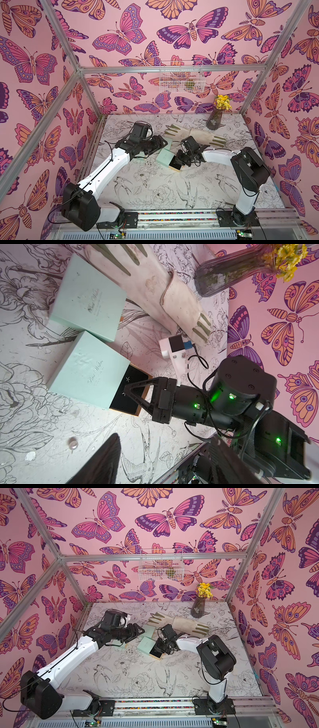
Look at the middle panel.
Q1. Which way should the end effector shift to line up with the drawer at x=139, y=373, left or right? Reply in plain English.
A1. Measured against the claw, the drawer at x=139, y=373 lies left.

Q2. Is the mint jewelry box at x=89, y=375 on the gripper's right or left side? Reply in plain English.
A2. Relative to my fingers, the mint jewelry box at x=89, y=375 is on my left.

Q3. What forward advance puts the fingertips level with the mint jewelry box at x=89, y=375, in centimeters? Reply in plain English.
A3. The remaining forward travel before the fingers are even with the mint jewelry box at x=89, y=375 is 12.4 cm.

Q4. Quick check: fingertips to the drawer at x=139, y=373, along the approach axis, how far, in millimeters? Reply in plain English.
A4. The approach depth from the fingertips to the drawer at x=139, y=373 is about 198 mm.

